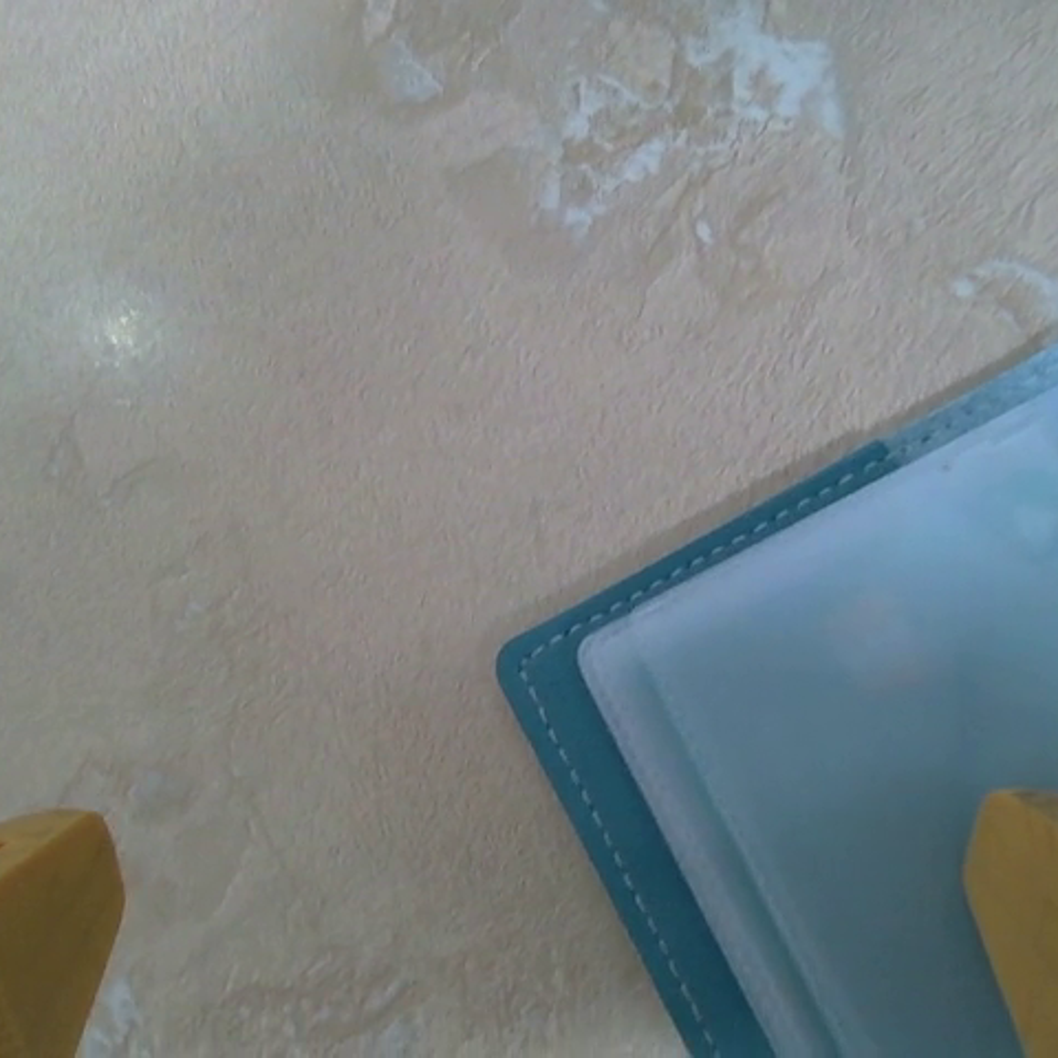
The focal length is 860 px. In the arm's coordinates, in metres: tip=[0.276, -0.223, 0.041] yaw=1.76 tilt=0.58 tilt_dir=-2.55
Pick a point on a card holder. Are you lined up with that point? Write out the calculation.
Card holder: pixel (988, 605)
Going straight down, the gripper lands at: (570, 795)
Offset right in the image ≈ 0.049 m
Offset up in the image ≈ 0.025 m
Image right, in the arm's axes = (cos(yaw), sin(yaw)) = (cos(1.76), sin(1.76)) = (-0.188, 0.982)
Image up, in the arm's axes = (-sin(yaw), cos(yaw)) = (-0.982, -0.188)
Move = offset right * image right + offset up * image up = 0.049 * (-0.188, 0.982) + 0.025 * (-0.982, -0.188) = (-0.034, 0.043) m
Goal = tip + move = (0.276, -0.223) + (-0.034, 0.043) = (0.242, -0.180) m
Distance to move = sqrt((-0.034)^2 + 0.043^2) = 0.055 m
Lined up (within 0.02 m)? 0.055 >= 0.02, so no
